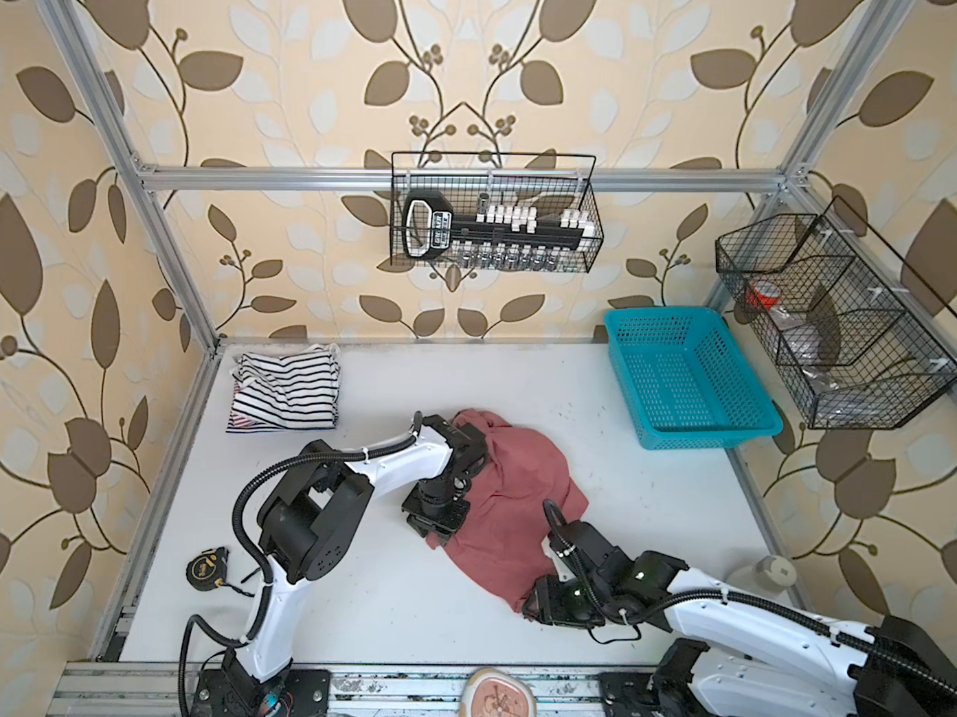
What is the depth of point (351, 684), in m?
0.769
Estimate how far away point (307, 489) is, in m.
0.591
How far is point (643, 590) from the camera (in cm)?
59.5
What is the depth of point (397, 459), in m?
0.614
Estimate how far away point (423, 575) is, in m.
0.885
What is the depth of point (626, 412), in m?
1.108
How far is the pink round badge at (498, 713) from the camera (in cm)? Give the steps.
Opposite edges: (460, 713), (536, 713)
Real size ≈ 10.8 cm
Apparent size = 536 - 460 = 76 px
Focal length ≈ 510 px
Depth = focal length · real size / apparent size = 510 · 10.8 / 76 = 72.5 cm
